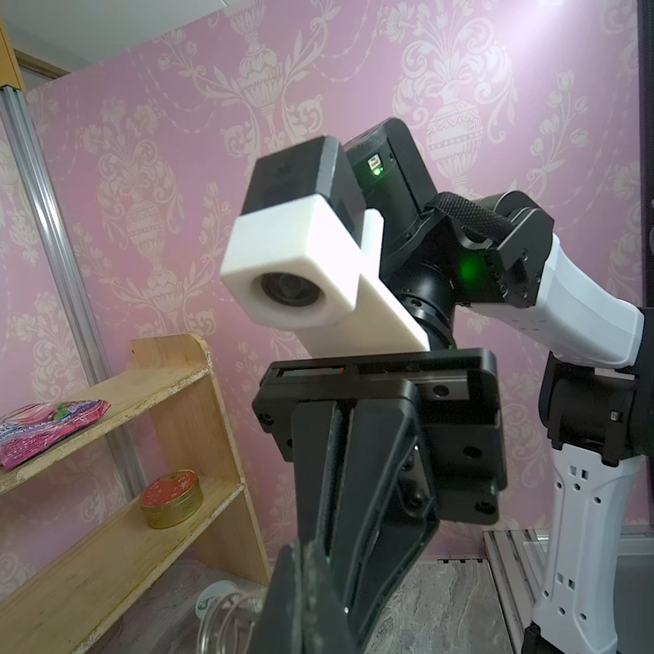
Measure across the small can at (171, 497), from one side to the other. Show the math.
True span ≈ 8.6 cm
Opposite edges: (162, 476), (181, 522)
Apparent span = √((181 - 162)² + (522 - 476)²) = 50 px
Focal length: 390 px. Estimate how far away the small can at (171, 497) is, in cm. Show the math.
Depth = focal length × true span / apparent span = 390 × 8.6 / 50 = 67.1 cm
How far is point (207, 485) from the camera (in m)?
0.719
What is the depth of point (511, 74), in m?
0.555
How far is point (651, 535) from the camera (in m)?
0.654
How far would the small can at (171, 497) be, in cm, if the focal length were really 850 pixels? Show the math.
Depth = focal length × true span / apparent span = 850 × 8.6 / 50 = 146.2 cm
